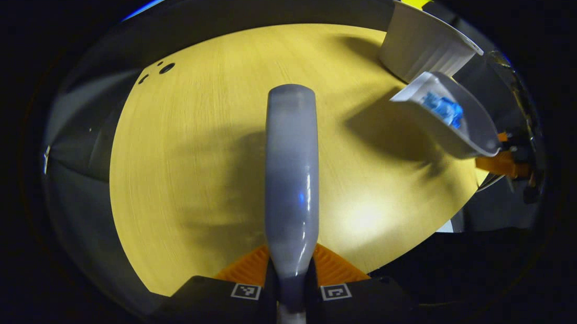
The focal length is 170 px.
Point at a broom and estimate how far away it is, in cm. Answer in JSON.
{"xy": [291, 175], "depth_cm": 10.7}
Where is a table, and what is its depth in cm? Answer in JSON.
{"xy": [193, 159], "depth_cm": 20.9}
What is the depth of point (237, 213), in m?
0.192
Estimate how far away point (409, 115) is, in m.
0.231
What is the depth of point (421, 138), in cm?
22.1
